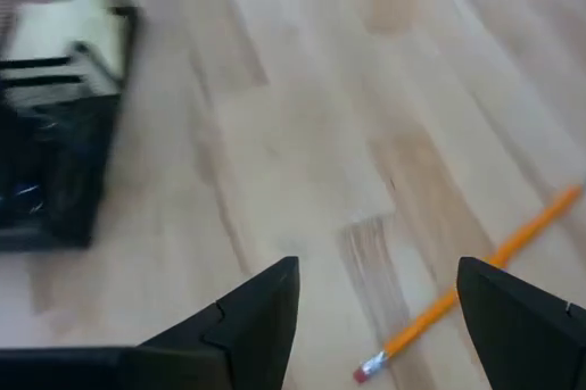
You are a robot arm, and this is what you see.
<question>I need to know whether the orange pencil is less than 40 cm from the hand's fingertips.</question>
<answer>Yep.</answer>
